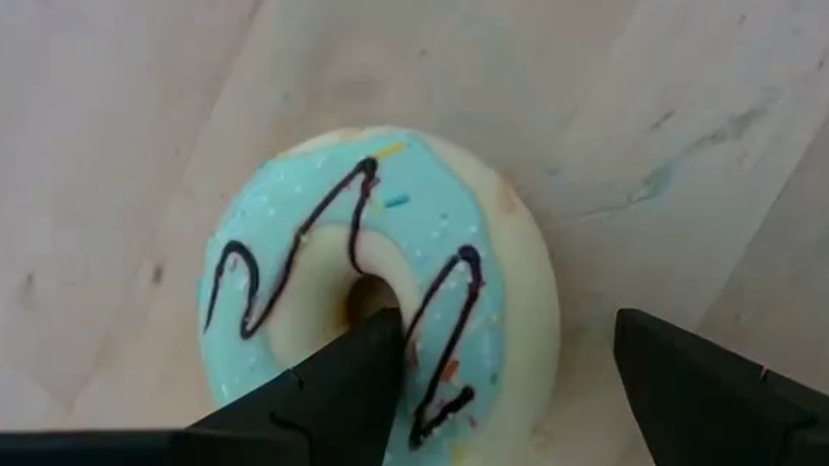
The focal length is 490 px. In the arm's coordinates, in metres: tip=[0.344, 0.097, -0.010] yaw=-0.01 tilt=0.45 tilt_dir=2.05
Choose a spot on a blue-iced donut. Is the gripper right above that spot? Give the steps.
Blue-iced donut: at (377, 303)
Going straight down, the gripper lands at: (507, 324)
Gap right in the image ≈ -0.027 m
Gap up in the image ≈ 0.005 m
Image right, in the arm's axes = (cos(yaw), sin(yaw)) = (cos(-0.01), sin(-0.01)) = (1.000, -0.010)
Image up, in the arm's axes = (-sin(yaw), cos(yaw)) = (0.010, 1.000)
Move = gap right × image right + gap up × image up = -0.027 × (1.000, -0.010) + 0.005 × (0.010, 1.000) = (-0.027, 0.005) m
Target = tip + move = (0.344, 0.097) + (-0.027, 0.005) = (0.317, 0.102) m
Length of the move = √((-0.027)² + 0.005²) = 0.027 m
Lined up (within 0.02 m)? 0.027 ≥ 0.02, so no
